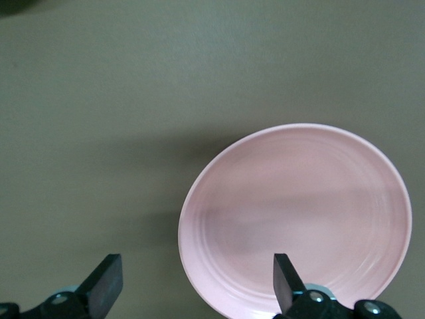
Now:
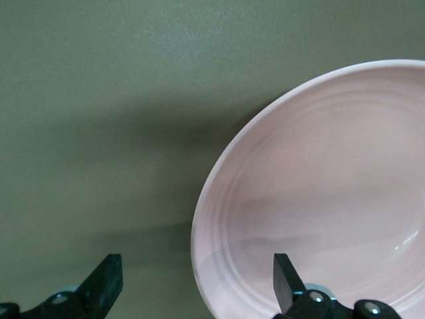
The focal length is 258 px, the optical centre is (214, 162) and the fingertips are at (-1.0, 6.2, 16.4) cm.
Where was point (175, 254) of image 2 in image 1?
[164, 238]
